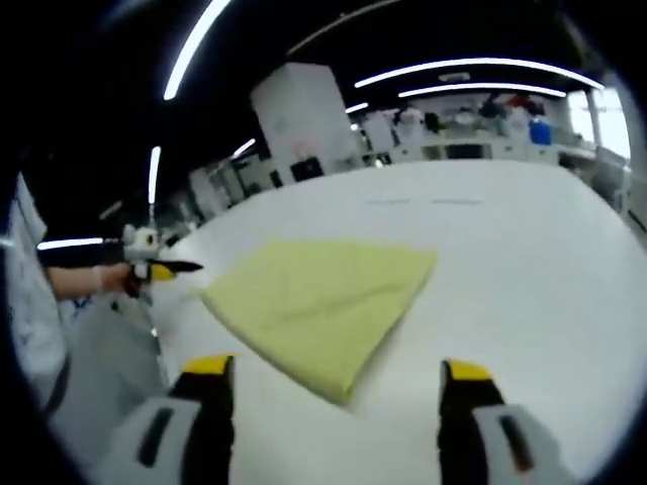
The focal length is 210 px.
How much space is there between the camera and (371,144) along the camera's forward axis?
231.4cm

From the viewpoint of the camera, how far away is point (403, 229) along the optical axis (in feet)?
1.18

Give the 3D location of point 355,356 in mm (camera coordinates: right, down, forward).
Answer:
(19, 85, 175)

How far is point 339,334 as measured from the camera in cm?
20.2

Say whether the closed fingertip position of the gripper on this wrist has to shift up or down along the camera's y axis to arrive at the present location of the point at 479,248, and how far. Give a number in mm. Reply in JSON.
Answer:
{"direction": "up", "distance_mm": 73}

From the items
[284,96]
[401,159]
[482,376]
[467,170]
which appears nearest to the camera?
[482,376]

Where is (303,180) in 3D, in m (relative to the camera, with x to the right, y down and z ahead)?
(-0.416, -1.120, 2.789)

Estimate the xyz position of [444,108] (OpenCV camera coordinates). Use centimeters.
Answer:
(316.6, -436.0, 428.9)

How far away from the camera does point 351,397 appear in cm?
14.4

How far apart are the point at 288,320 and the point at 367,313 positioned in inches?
3.77

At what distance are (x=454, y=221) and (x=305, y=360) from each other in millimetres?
326

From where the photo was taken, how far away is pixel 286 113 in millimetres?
2570

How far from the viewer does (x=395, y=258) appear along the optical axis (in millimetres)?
286

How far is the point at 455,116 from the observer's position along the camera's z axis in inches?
163.24

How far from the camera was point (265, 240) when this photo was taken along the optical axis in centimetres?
54.5

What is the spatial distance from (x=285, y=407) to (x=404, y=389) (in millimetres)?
101

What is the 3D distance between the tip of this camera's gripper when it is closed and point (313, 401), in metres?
0.07

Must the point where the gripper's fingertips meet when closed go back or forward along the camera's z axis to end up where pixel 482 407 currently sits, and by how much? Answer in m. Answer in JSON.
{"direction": "back", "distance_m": 0.076}

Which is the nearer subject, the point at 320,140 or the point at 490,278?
the point at 490,278

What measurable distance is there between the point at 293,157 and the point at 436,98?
4895 millimetres

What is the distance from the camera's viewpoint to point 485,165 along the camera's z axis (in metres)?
0.63

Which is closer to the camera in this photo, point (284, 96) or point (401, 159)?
point (401, 159)

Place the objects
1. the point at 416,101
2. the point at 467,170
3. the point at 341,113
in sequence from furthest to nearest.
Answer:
the point at 416,101, the point at 341,113, the point at 467,170

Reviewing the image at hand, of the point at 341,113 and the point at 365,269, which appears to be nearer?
the point at 365,269

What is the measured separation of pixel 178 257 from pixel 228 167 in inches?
217.09

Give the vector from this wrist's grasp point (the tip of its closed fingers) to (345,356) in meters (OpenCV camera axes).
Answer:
(-0.001, 0.031, 0.051)

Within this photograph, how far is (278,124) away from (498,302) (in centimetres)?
352.3
